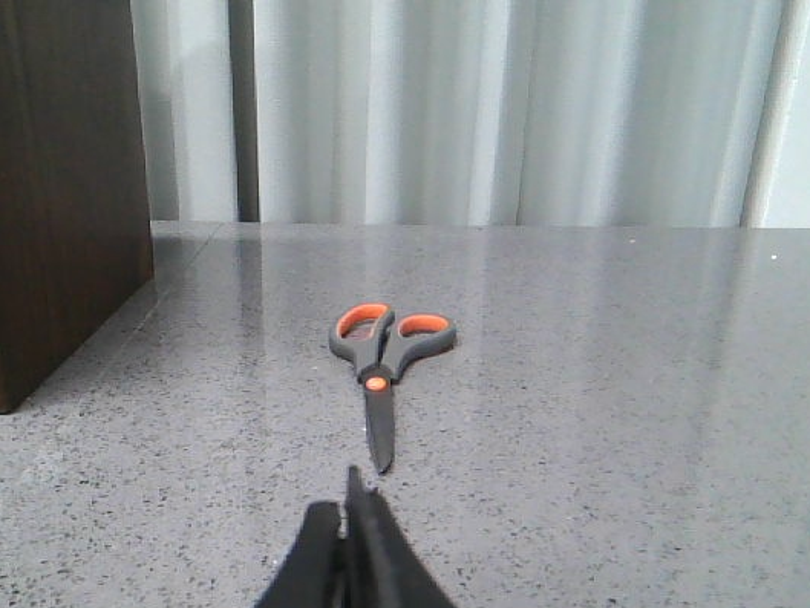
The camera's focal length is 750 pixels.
The along-axis distance from the fingertips to the scissors near [383, 362] works out to 30.2cm.
For alignment with the scissors near [383, 362], the direction of travel is right.
